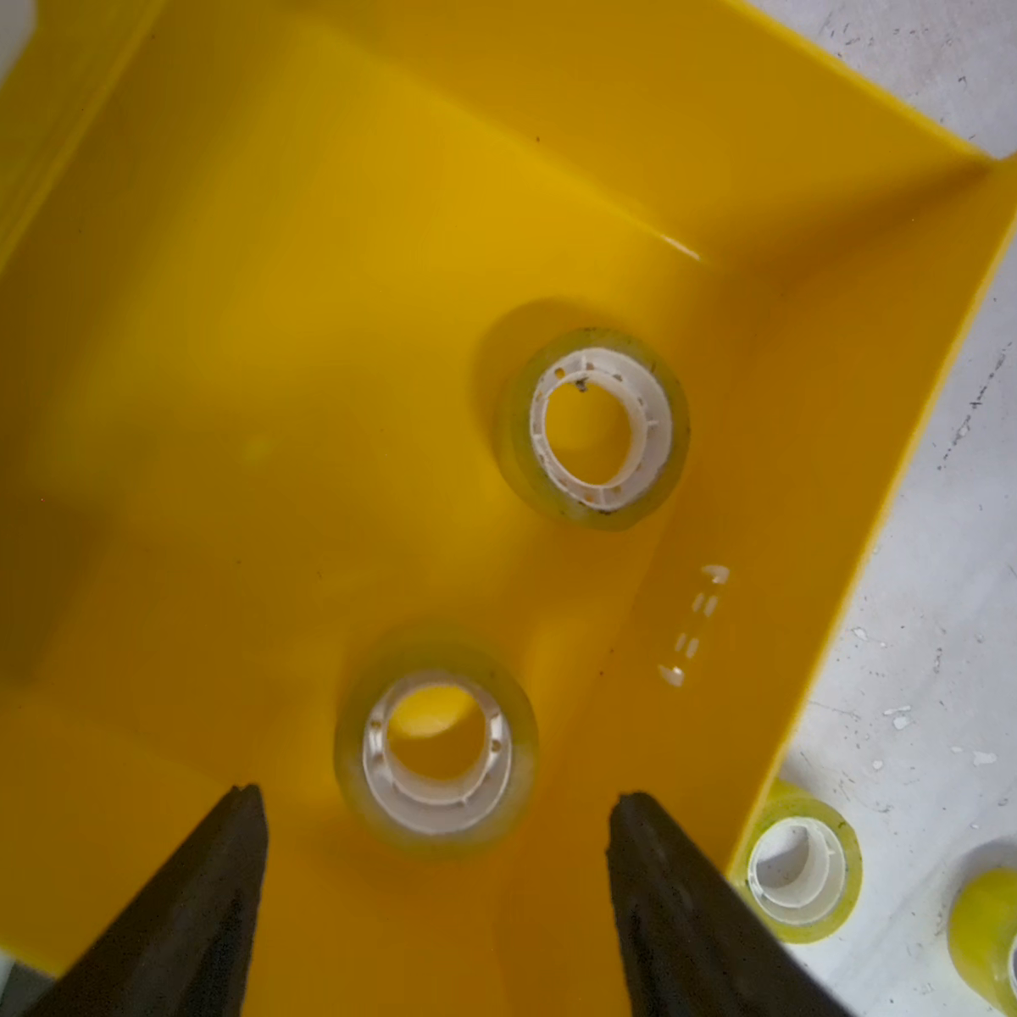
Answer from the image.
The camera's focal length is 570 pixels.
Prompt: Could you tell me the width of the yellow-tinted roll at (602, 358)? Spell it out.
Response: forty-five millimetres

